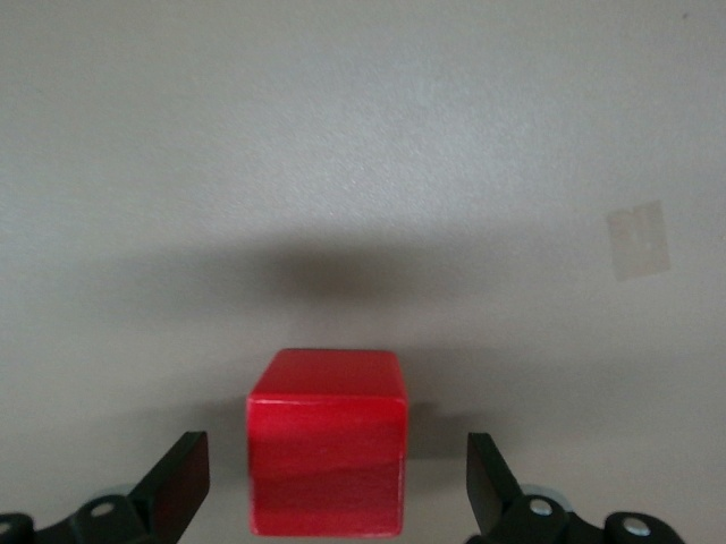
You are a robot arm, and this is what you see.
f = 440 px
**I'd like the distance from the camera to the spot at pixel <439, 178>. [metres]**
Looks like 0.171 metres.

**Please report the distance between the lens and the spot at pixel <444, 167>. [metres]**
Around 0.171 metres.

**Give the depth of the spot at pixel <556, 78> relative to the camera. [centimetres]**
It's about 16.7 centimetres away.

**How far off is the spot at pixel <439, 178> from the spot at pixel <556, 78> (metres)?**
0.058 metres

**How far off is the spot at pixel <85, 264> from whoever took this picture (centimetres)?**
Depth: 17.4 centimetres.

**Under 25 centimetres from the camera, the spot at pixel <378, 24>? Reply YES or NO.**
YES

